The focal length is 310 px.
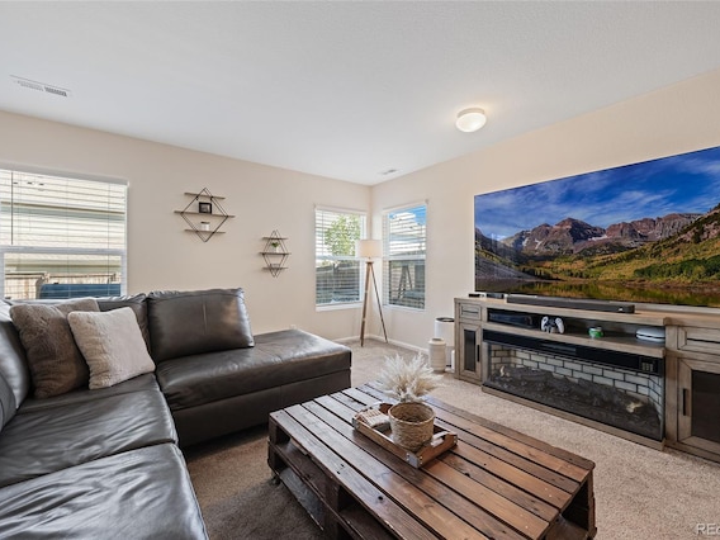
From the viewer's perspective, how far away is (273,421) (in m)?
1.69

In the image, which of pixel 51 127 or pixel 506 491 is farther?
pixel 51 127

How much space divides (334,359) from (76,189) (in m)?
2.94

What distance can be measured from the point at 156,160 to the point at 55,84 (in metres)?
1.05

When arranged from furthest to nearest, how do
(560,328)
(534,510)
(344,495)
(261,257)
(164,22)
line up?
(261,257)
(560,328)
(164,22)
(344,495)
(534,510)

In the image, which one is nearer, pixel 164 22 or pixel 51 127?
pixel 164 22

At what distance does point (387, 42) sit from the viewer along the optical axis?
1.89 meters

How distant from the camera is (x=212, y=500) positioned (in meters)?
1.62

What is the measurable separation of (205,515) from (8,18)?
2.80 m

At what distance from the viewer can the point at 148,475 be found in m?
1.08

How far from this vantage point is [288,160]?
3958 mm

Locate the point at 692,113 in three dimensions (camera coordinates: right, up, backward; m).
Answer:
(2.38, 1.12, -2.14)

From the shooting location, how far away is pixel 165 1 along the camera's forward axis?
1662mm

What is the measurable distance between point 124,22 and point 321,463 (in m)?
2.49

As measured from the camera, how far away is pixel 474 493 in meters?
1.05

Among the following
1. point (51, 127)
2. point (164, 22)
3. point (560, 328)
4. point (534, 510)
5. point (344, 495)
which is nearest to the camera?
point (534, 510)

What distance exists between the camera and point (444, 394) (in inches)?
111

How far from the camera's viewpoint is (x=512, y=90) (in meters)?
2.34

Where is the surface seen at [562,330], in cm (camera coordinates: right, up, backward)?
(161, -48, -242)

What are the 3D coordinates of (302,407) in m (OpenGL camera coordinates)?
(-0.32, -0.77, -1.78)

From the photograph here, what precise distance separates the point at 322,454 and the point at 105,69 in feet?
9.14

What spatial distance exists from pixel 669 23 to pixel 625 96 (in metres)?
0.79

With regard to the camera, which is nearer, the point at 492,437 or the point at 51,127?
the point at 492,437
